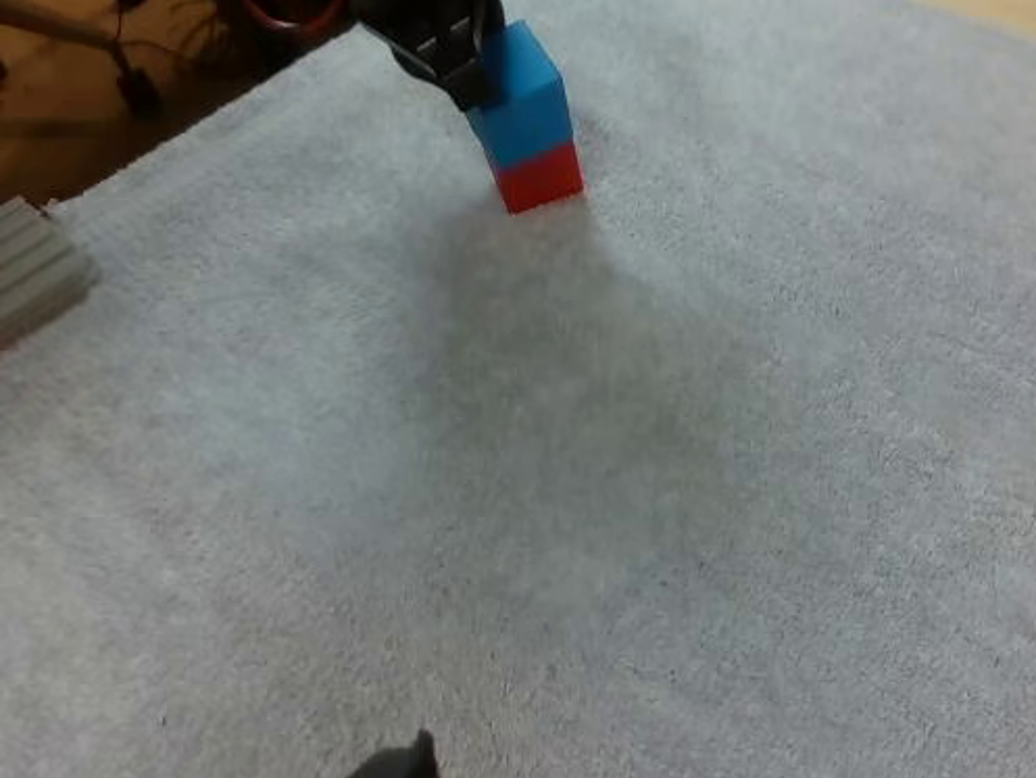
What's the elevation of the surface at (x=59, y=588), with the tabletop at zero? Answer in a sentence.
Its height is 0.0 in.
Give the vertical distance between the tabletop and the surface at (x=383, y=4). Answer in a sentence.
It's 5.0 in up.
